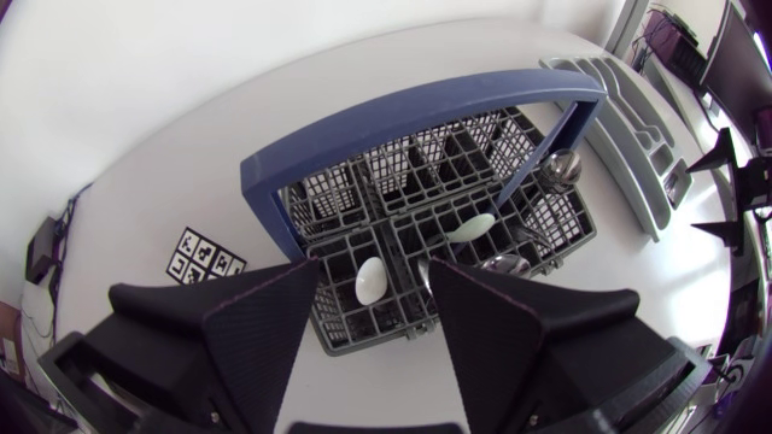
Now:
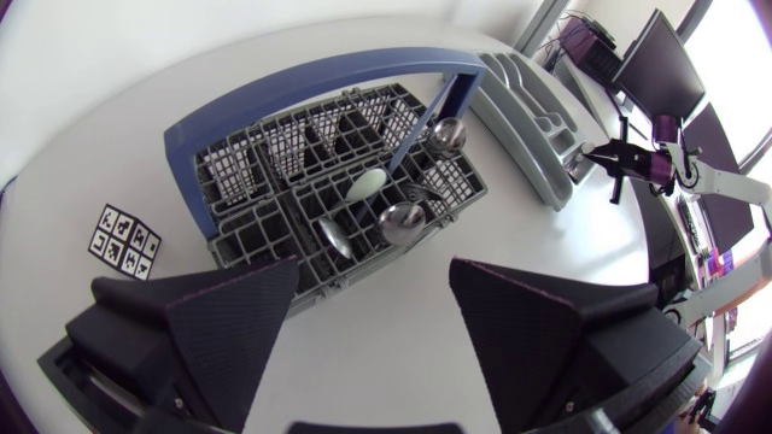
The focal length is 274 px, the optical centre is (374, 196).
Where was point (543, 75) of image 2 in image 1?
[639, 82]
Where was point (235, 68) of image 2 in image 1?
[322, 80]
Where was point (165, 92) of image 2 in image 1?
[249, 106]
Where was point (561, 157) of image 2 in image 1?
[661, 177]
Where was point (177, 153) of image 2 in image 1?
moved
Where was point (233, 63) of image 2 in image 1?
[319, 75]
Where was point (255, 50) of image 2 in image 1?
[341, 61]
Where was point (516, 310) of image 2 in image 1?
on the gripper
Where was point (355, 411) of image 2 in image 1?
out of view
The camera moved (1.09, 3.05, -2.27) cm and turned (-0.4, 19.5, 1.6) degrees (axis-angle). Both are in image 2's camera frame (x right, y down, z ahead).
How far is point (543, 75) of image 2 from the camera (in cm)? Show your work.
In image 1: (639, 82)
Lens distortion: too large to triangulate
Depth by eye ~ 68.9 cm
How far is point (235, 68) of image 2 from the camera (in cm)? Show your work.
In image 1: (322, 80)
Lens distortion: too large to triangulate
Depth by eye ~ 40.3 cm
